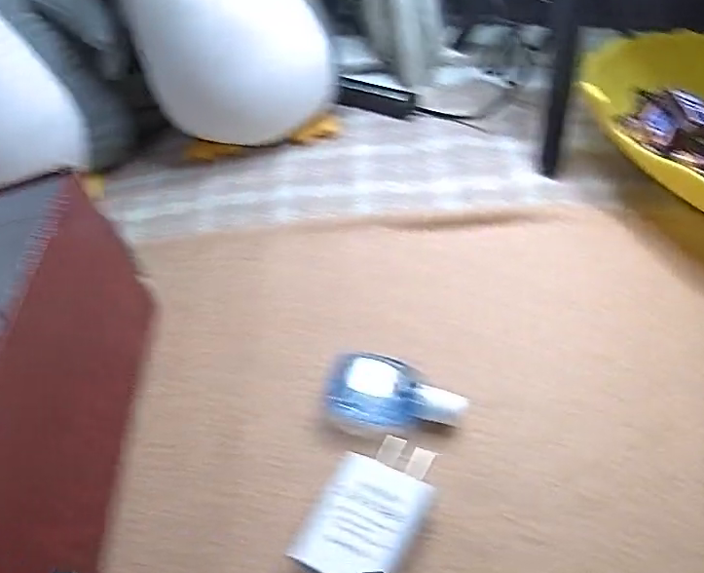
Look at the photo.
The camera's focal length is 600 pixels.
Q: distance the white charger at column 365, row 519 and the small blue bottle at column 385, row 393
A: Looks like 0.061 metres.
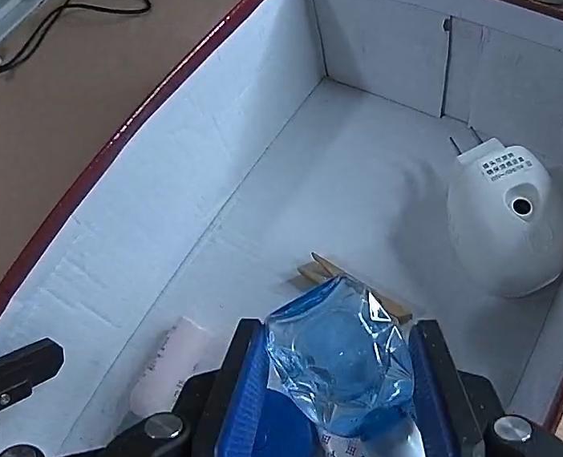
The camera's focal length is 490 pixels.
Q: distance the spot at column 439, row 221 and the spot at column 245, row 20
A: Looks like 0.145 metres.
